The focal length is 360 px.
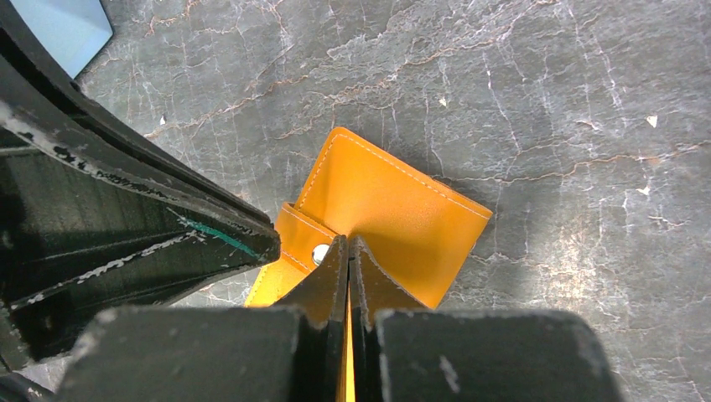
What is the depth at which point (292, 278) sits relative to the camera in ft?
0.518

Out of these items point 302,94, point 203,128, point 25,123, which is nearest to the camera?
point 25,123

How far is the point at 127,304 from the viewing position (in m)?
0.115

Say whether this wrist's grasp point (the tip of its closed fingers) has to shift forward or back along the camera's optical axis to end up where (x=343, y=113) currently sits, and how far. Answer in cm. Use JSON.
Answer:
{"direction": "forward", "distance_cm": 2.0}

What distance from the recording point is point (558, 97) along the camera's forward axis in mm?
133

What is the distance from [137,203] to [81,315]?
0.040 metres

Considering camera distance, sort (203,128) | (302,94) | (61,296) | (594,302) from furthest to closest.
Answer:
(203,128) > (302,94) > (594,302) > (61,296)

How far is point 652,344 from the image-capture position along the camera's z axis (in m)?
0.124

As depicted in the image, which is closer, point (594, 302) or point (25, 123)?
point (25, 123)

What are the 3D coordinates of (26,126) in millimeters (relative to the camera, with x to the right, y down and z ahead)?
(-67, -15, 73)

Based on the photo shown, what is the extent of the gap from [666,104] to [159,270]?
0.581 ft

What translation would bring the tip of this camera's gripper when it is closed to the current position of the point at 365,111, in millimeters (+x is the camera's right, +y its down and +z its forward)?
(7, -58, 16)

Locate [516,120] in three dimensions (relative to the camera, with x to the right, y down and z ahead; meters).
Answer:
(0.063, -0.032, 0.140)

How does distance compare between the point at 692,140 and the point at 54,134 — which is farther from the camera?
the point at 692,140

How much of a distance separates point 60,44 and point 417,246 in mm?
251

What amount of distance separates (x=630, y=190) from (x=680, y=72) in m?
0.041

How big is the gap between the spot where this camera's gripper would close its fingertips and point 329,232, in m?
0.011

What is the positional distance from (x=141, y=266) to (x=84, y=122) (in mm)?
45

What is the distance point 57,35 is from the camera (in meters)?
0.217

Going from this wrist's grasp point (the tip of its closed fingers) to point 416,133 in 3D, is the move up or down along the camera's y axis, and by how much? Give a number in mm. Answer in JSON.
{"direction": "up", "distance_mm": 46}

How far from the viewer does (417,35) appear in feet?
0.506

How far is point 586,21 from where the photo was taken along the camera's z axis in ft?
0.423

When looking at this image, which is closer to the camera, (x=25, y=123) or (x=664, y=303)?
(x=25, y=123)

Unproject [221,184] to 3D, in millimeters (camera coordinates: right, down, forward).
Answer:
(-74, -10, 202)

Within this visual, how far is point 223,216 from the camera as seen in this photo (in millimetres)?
120

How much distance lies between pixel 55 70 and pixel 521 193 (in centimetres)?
15.8

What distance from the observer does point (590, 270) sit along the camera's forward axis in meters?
0.131
